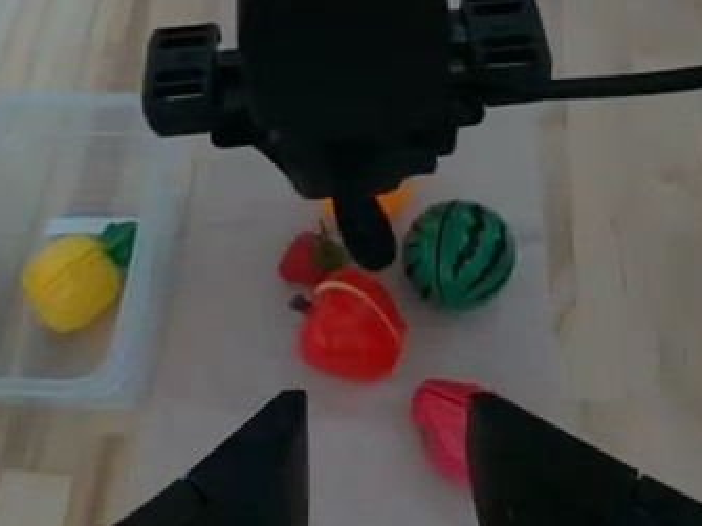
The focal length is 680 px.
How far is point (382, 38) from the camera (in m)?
0.18
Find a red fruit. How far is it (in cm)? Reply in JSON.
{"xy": [351, 338], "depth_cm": 36.0}
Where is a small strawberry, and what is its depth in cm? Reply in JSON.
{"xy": [313, 260], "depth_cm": 39.8}
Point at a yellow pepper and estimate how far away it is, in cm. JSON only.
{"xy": [70, 275], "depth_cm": 37.7}
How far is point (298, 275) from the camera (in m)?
0.41
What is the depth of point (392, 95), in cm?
20.1
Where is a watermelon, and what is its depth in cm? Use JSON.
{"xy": [457, 242], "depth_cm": 36.1}
